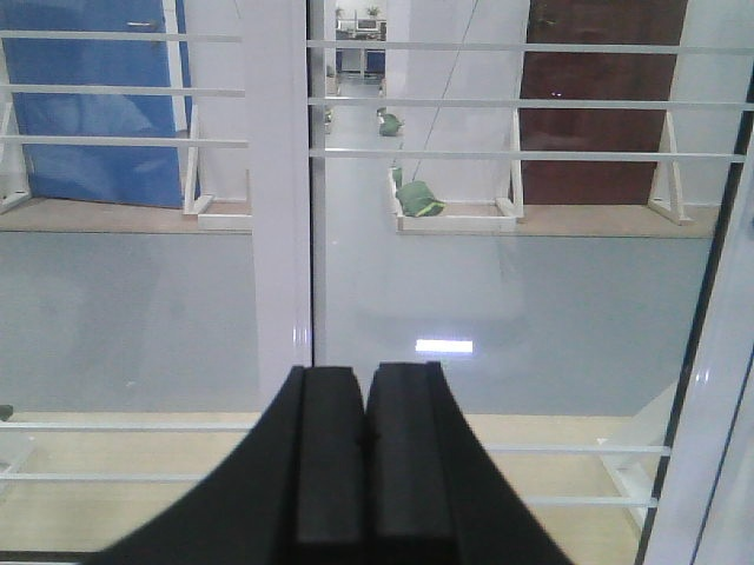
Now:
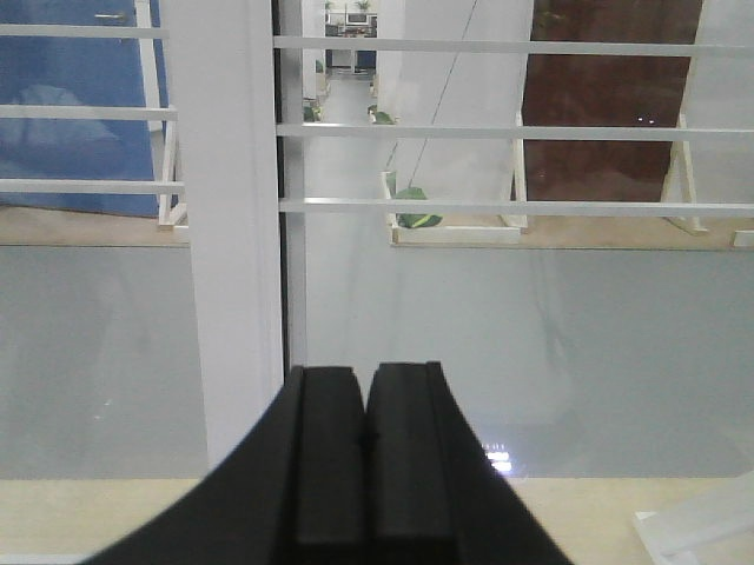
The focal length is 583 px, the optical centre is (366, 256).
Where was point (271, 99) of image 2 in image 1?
[299, 90]
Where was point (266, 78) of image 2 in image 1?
[296, 73]
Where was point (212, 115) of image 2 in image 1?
[254, 103]
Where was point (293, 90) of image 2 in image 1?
[316, 83]
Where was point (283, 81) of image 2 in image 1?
[308, 77]
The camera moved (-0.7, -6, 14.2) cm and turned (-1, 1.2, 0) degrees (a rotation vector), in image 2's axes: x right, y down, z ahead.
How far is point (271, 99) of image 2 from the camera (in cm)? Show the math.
In image 1: (299, 90)
Lens distortion: small
With the camera's turn undone = (299, 90) rotated by (1, -1.2, 0) degrees = (286, 78)
Shift in y = 78 - 99 = -21 px
Pixels from centre = 78 - 256 = -178 px
Depth = (focal length * move down - pixels from centre * move ahead) / shift = (583 * (-6) - (-178) * 14.2) / (-21) = (-3498 - (-2527.6)) / (-21) = -970.4 / (-21) = 46.2 cm
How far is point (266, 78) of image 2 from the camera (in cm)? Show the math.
In image 1: (296, 73)
Lens distortion: small
With the camera's turn undone = (296, 73) rotated by (1, -1.2, 0) degrees = (283, 61)
Shift in x = 283 - 266 = 17 px
Pixels from centre = 283 - 366 = -83 px
Depth = (focal length * move right - pixels from centre * move ahead) / shift = (583 * (-0.7) - (-83) * 14.2) / 17 = (-408.1 - (-1178.6)) / 17 = 770.5 / 17 = 45.3 cm
